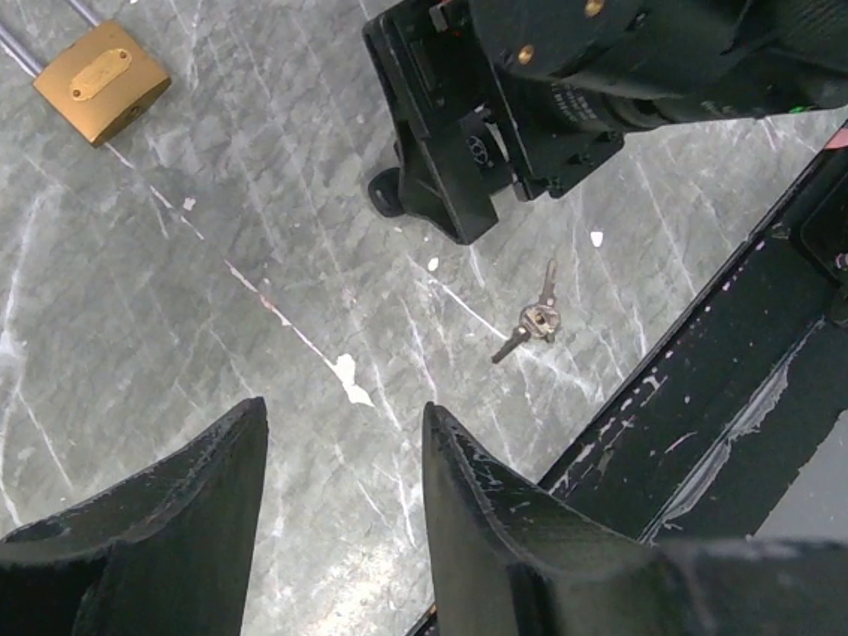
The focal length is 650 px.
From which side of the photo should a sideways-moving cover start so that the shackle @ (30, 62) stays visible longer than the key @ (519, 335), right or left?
right
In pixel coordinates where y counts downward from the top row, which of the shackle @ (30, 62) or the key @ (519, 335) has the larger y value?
the key
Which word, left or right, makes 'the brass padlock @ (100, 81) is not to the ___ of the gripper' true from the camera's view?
right
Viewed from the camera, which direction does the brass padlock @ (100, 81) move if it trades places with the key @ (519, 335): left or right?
right
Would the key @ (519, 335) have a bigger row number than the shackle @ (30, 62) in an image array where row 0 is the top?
yes
